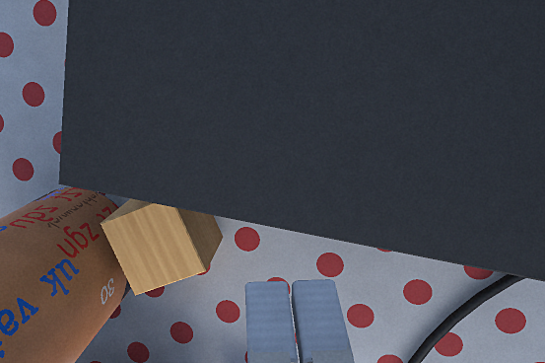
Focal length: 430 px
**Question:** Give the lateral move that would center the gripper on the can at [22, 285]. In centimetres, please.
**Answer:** left by 8.2 centimetres

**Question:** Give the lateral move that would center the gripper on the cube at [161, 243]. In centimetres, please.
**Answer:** left by 4.2 centimetres

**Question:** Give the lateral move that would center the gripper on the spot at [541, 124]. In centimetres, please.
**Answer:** right by 6.3 centimetres

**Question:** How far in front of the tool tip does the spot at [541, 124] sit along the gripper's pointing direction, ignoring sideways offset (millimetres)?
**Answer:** roughly 25 millimetres

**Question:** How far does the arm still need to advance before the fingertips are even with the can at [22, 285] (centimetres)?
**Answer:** roughly 2.8 centimetres

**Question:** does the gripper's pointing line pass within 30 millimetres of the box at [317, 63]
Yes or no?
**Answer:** no

